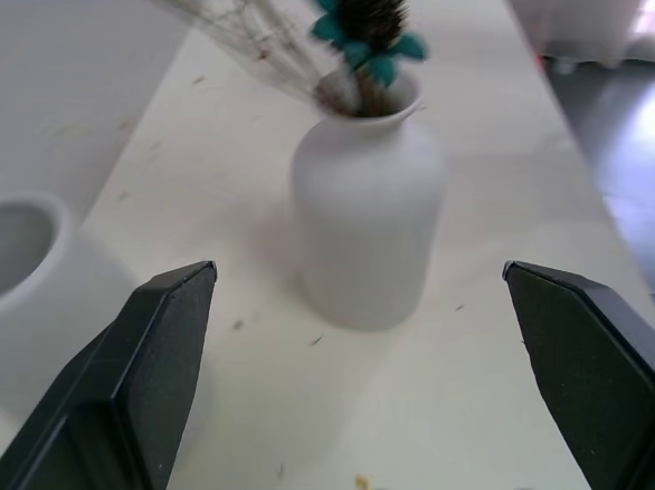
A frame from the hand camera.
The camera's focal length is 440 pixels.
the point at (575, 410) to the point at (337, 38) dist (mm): 123
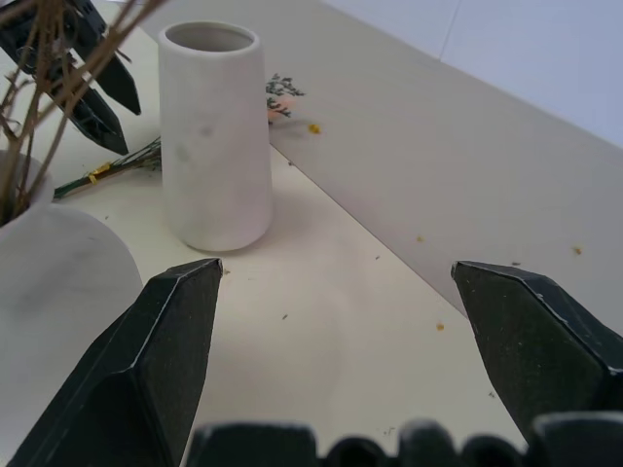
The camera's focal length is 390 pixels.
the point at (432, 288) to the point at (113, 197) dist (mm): 266
